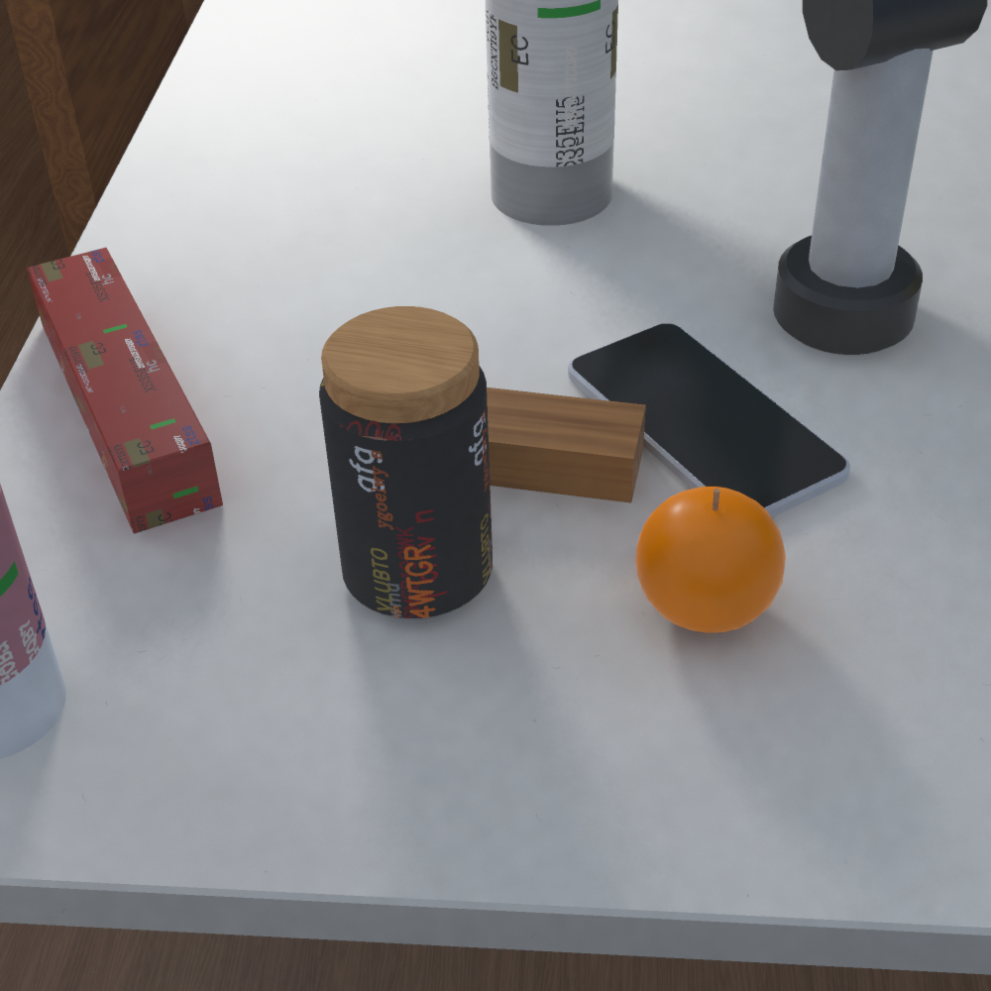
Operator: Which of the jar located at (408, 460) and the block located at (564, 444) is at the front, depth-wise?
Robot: jar
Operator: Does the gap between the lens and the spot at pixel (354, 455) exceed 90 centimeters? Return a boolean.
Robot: false
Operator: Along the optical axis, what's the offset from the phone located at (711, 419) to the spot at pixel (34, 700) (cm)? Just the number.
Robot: -14.5
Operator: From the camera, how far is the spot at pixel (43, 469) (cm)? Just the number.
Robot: 74.9
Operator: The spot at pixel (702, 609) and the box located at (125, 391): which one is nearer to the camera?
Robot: spot at pixel (702, 609)
